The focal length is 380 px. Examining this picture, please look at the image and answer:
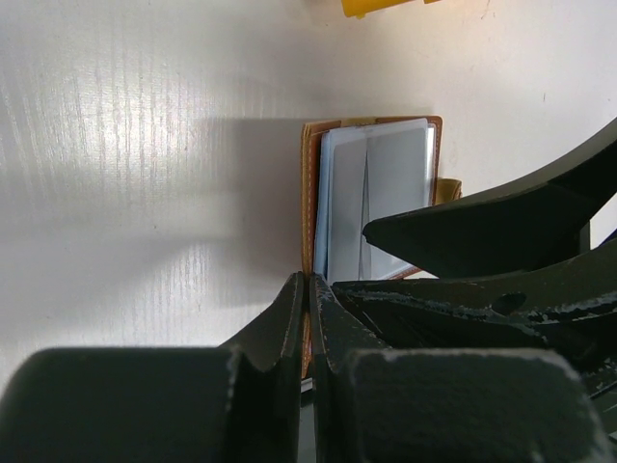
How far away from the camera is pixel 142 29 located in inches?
5.27

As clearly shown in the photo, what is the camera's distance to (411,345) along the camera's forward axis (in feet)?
0.45

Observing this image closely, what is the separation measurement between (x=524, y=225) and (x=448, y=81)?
130 millimetres

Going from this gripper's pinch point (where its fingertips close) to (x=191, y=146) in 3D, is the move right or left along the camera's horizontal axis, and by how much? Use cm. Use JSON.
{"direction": "left", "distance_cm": 4.8}

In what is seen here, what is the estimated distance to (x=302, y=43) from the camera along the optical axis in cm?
17.4

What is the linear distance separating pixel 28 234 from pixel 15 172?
21 mm

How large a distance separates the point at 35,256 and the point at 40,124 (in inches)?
1.78

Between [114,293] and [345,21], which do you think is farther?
[345,21]

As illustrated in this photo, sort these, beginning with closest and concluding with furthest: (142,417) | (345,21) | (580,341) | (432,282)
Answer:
(142,417) → (580,341) → (432,282) → (345,21)

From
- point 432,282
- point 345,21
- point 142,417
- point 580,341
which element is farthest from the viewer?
point 345,21

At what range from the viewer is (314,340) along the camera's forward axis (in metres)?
0.08

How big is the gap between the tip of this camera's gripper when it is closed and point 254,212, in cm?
4.9

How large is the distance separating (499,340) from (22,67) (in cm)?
16.8

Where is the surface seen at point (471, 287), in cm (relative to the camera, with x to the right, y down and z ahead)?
(5.1, 1.6, 12.0)

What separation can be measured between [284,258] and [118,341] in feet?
0.28

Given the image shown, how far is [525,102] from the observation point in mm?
305

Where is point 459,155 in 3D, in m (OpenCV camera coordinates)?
(0.106, -0.058, 0.268)

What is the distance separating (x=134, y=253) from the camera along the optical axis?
0.498ft

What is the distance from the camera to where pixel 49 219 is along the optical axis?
13.2 cm

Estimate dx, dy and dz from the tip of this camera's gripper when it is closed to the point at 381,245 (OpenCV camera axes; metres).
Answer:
(0.038, -0.013, 0.048)

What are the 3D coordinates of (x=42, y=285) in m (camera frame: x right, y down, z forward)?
(-0.097, 0.017, 0.135)

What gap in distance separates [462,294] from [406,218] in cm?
6.7

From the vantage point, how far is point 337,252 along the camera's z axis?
0.17 meters

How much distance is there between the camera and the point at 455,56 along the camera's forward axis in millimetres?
239

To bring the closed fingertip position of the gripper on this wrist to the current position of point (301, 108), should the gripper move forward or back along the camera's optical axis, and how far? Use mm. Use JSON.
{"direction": "forward", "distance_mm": 32}

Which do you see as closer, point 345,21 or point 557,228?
point 557,228

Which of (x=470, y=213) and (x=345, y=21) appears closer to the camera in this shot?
(x=470, y=213)
